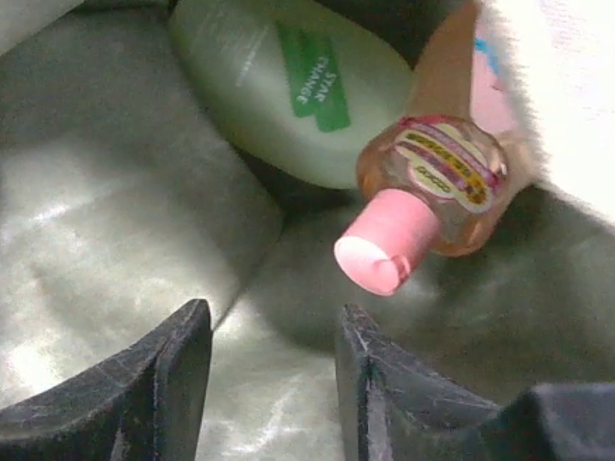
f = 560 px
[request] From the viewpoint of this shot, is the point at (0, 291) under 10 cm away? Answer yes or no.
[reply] no
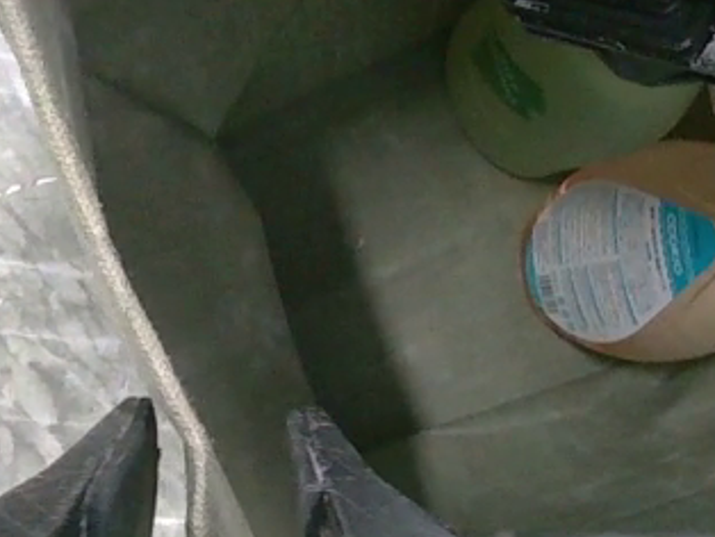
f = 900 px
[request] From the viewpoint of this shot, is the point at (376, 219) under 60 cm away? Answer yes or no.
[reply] yes
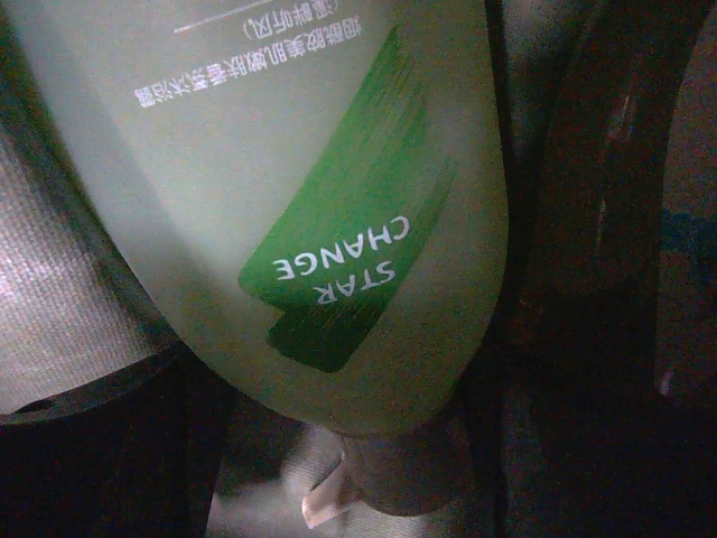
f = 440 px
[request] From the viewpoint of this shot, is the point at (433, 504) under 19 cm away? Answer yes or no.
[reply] yes
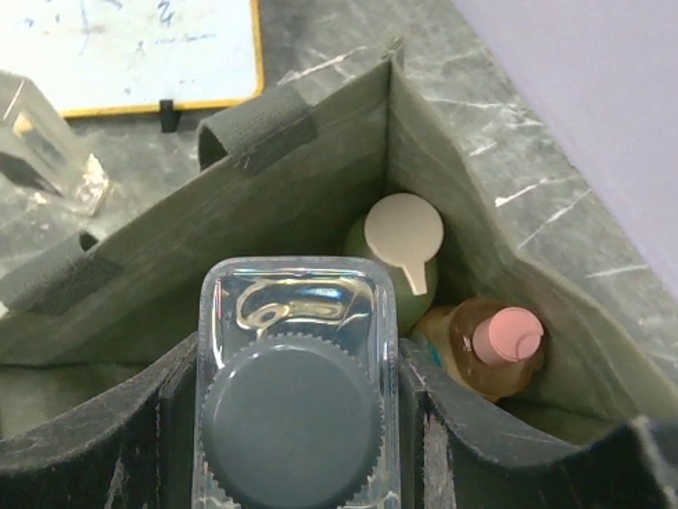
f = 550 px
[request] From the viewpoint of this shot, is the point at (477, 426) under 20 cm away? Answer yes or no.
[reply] yes
